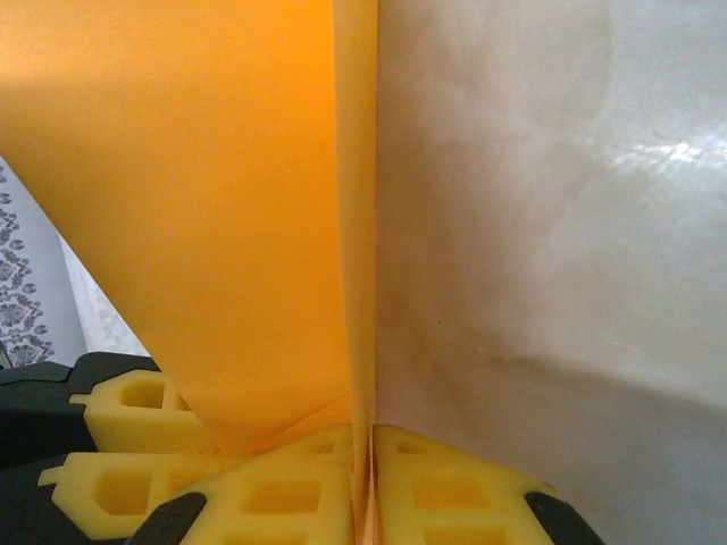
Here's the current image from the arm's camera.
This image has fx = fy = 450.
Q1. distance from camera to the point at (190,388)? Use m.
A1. 0.103 m from the camera.

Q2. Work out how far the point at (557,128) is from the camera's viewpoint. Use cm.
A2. Roughly 6.3 cm from the viewpoint.

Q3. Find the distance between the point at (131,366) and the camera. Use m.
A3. 0.119 m or so.

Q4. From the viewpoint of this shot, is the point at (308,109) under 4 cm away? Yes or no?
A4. no

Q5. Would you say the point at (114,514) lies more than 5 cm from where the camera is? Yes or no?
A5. yes

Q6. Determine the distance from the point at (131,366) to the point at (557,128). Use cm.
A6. 11.5 cm

